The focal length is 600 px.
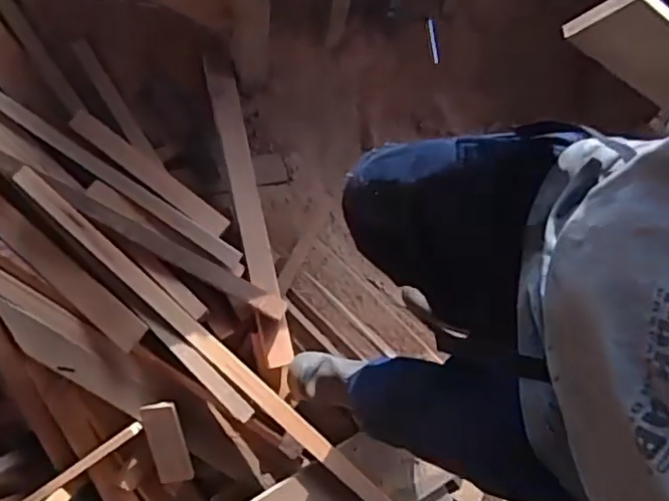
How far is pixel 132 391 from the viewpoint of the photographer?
1.253 metres

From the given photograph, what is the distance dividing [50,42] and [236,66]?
476mm

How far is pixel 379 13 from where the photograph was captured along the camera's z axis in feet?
4.530

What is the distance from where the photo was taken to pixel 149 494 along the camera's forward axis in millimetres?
1333

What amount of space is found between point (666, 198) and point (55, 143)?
1281 millimetres

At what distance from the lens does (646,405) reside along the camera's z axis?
314mm

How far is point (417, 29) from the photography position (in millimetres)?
1457

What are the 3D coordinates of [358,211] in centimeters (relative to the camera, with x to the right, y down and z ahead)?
(2.7, -5.4, 84.9)

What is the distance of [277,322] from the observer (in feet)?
4.337

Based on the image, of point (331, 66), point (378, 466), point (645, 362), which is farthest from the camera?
point (331, 66)

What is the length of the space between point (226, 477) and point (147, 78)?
95.6 centimetres

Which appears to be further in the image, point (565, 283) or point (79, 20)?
point (79, 20)

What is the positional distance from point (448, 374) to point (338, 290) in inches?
16.38

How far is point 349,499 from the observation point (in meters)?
1.300

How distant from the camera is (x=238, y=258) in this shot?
1.288 meters

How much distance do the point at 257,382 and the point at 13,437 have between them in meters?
0.707

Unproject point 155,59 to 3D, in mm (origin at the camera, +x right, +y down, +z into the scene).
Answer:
(-429, -451, 1377)

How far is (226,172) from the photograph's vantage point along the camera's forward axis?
4.703 ft

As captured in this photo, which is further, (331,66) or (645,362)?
(331,66)

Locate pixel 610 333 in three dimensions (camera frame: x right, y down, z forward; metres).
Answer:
(0.151, 0.047, 0.363)

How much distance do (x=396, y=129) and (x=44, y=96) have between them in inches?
35.29

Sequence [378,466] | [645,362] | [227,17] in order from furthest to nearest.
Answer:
[378,466] → [227,17] → [645,362]

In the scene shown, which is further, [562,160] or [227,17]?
[227,17]
